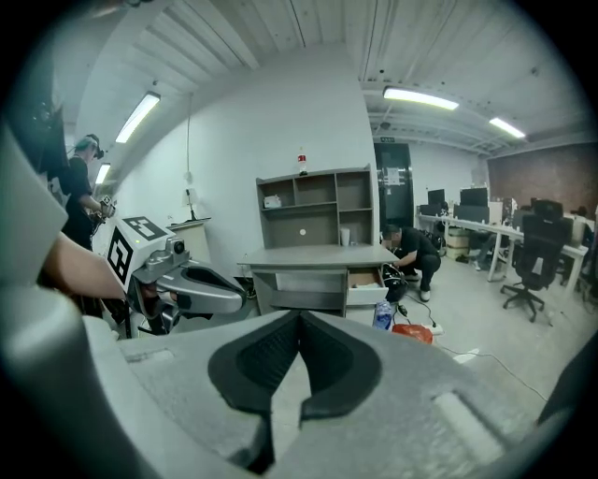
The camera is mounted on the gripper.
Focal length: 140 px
Calculate the distance from the spot at pixel (272, 245) to the spot at pixel (420, 331). In inches, please. -> 53
Tell me how much more distant the spot at pixel (306, 220) is than the spot at pixel (368, 311). In inches, please. -> 14
If I'm looking through this camera, how far away is the spot at pixel (420, 331)? In inches, please. -> 27
Report the point-to-point distance between the spot at pixel (393, 275) and the spot at pixel (368, 311). In inches, please. -> 22
More than 30 inches between the camera and the spot at pixel (323, 144)? True or false? -> True.
What's the camera depth reading for the spot at pixel (272, 245)? In inches, please. -> 51
Need the farther of the spot at pixel (192, 281) and the spot at pixel (393, 275) from the camera. -> spot at pixel (393, 275)
How far is the spot at pixel (306, 220) away from the spot at pixel (192, 281)? In inches, please. -> 43
